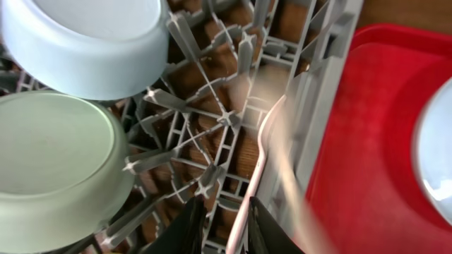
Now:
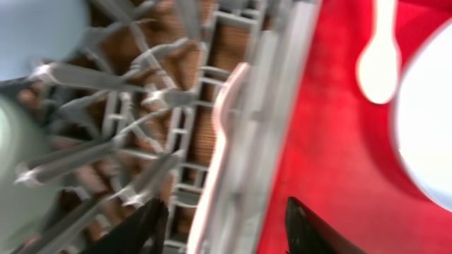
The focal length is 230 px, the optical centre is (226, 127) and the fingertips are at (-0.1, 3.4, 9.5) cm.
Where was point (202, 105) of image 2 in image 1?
[245, 127]
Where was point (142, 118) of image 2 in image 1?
[198, 134]
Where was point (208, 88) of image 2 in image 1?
[251, 114]
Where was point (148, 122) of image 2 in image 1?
[200, 138]
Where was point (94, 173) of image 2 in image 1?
[149, 178]
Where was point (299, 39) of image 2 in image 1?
[331, 82]
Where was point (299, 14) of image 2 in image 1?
[330, 64]
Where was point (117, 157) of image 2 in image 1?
[173, 165]
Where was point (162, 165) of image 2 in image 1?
[211, 174]
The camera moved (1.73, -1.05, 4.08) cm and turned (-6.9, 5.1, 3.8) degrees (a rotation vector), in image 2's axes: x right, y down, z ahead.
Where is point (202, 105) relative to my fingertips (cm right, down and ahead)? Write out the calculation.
In image 1: (245, 127)
Lens distortion: small
With the camera's turn undone = (245, 127) rotated by (6.9, -5.1, -3.8) degrees = (224, 99)
Shift in x = 224 - 202 = 22 px
Pixels from centre = 224 - 226 = -2 px
Depth = (focal length × move right - pixels from centre × move ahead) / shift = (230 × 1.73 - (-2) × 4.08) / 22 = (397.9 - (-8.16)) / 22 = 406.06 / 22 = 18.5 cm
Right of the camera = (x - centre x) × depth / focal length = (202 - 226) × 18.5 / 230 = -1.9 cm
Down from the camera = (y - centre y) × depth / focal length = (105 - 127) × 18.5 / 230 = -1.8 cm
Offset = (right, down, depth) - fingertips = (-1.9, -1.8, 18.5) - (-0.1, 3.4, 9.5) = (-1.8, -5.2, 9.0) cm
Between the fingers? no
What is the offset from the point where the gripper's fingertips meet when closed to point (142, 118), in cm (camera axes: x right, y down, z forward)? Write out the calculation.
In image 1: (198, 134)
Lens distortion: small
With the camera's turn undone = (198, 134) rotated by (6.9, -5.1, -3.8) degrees = (176, 109)
Shift in x = 176 - 142 = 34 px
Pixels from centre = 176 - 226 = -50 px
Depth = (focal length × move right - pixels from centre × move ahead) / shift = (230 × 1.73 - (-50) × 4.08) / 34 = (397.9 - (-204)) / 34 = 601.9 / 34 = 17.7 cm
Right of the camera = (x - centre x) × depth / focal length = (142 - 226) × 17.7 / 230 = -6.5 cm
Down from the camera = (y - centre y) × depth / focal length = (118 - 127) × 17.7 / 230 = -0.7 cm
Offset = (right, down, depth) - fingertips = (-6.5, -0.7, 17.7) - (-0.1, 3.4, 9.5) = (-6.4, -4.1, 8.2) cm
Between the fingers? no
